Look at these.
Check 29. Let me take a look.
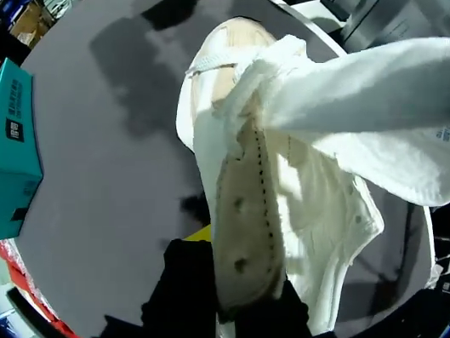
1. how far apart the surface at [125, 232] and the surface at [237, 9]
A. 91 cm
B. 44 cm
B.
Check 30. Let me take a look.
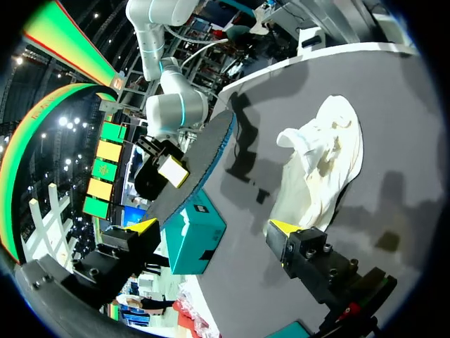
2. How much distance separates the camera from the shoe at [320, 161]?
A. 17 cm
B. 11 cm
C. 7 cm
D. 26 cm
A.
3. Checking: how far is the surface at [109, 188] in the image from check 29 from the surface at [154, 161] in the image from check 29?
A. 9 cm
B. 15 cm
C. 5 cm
A.
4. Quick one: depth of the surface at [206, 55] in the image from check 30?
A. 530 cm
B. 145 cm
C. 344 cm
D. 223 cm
D.
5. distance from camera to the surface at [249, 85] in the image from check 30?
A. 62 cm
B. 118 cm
A.
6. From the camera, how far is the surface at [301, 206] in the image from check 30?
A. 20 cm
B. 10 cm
A.
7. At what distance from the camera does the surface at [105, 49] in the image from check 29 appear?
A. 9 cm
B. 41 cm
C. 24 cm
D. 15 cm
C.
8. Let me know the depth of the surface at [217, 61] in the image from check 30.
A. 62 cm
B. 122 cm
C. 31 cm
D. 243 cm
D.
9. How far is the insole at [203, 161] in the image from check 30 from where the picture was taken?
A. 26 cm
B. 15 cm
B.
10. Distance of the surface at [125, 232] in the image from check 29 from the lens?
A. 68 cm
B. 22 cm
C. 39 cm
B.
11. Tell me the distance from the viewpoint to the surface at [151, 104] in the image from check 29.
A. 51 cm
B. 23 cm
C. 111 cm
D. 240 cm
B.
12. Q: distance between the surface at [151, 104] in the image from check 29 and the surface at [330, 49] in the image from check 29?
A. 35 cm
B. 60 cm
A.
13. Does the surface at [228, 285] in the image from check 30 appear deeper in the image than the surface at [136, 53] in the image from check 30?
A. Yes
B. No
B.
